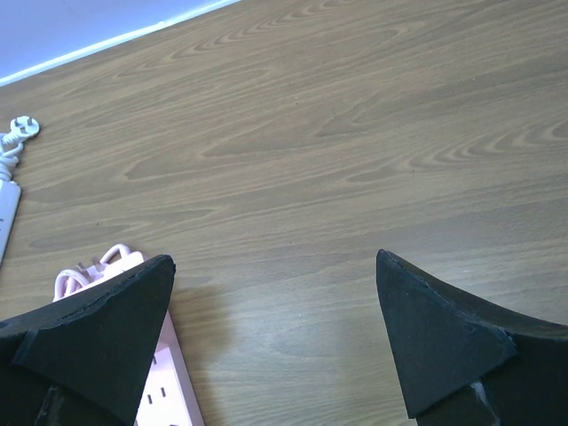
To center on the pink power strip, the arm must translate left.
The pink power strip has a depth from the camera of 11.3 inches.
